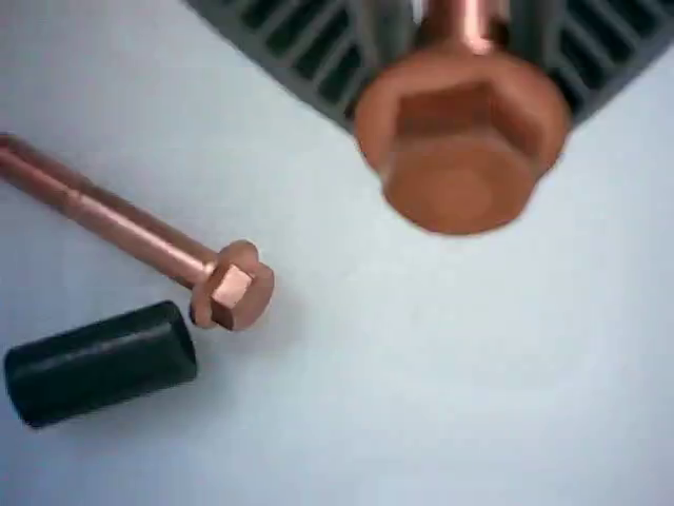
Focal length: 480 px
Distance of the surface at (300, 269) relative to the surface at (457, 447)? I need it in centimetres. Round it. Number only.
13
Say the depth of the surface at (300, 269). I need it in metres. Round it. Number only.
0.23
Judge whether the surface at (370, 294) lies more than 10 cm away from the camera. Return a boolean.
True
